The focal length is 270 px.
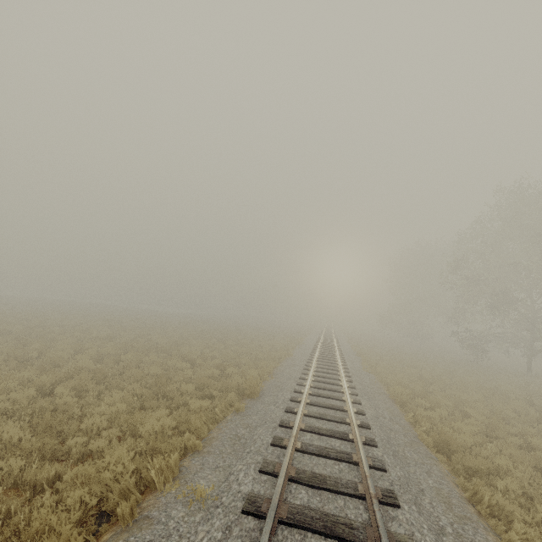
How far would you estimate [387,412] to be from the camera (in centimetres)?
980

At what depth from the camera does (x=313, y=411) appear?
8.66 metres

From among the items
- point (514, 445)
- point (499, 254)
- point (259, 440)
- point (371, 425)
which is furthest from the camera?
point (499, 254)

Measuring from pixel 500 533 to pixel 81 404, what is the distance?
34.4 ft

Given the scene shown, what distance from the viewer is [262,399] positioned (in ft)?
31.7

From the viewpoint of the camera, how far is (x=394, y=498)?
477 centimetres

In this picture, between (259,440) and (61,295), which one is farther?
(61,295)

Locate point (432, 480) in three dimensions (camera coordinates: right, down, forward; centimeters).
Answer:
(348, 452, 584)

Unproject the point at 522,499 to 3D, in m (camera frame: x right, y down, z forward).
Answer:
(5.65, 5.12, 6.08)

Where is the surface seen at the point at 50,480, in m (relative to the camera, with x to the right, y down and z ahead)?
(-4.10, 3.89, 5.03)

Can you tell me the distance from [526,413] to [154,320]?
32947mm

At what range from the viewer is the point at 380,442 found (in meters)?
7.00

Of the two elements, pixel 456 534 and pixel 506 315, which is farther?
pixel 506 315

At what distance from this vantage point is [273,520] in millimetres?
3729

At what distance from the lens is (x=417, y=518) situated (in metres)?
4.45

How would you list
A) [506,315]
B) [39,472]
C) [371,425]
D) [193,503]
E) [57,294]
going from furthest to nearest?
1. [57,294]
2. [506,315]
3. [371,425]
4. [39,472]
5. [193,503]

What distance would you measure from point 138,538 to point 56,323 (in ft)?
82.6

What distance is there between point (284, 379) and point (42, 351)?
11.4 metres

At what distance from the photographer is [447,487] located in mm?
5680

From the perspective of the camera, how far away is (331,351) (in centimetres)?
2255

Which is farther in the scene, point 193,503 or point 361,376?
point 361,376
